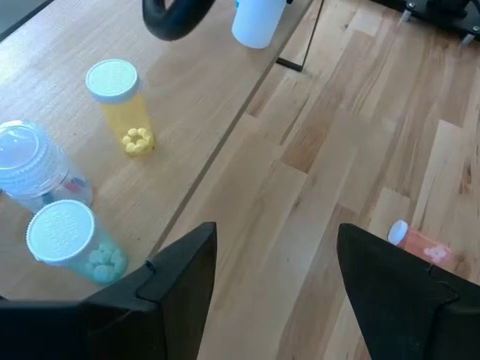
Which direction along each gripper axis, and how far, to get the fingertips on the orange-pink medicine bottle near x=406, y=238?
6.2 in to the right, 4.8 in down and 8.5 in forward
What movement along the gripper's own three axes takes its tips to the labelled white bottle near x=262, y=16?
0.2 in to the left, 3.6 in up and 7.1 in forward
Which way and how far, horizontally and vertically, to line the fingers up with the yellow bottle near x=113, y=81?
3.3 in to the left and 1.9 in up
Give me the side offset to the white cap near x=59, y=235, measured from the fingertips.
3.5 in to the left
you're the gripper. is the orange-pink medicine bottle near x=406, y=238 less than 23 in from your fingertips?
Yes
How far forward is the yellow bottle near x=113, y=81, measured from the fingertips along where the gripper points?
Approx. 3.1 in
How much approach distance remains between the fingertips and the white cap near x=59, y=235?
Approx. 0.7 in
